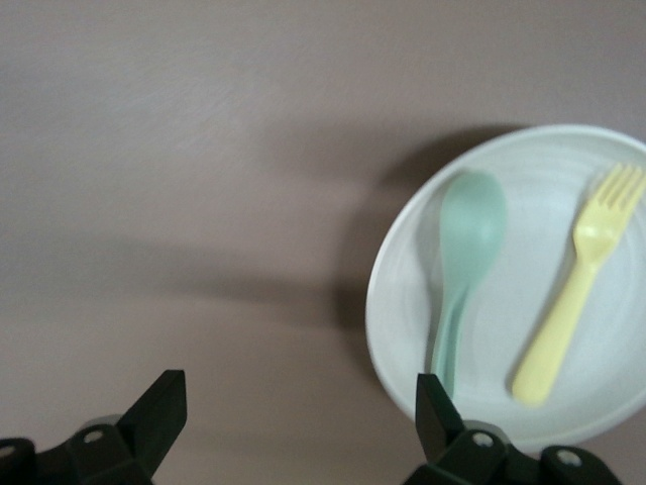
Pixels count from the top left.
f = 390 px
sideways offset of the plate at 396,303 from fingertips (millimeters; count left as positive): -54
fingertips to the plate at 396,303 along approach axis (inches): 3.3
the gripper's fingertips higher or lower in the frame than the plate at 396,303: lower
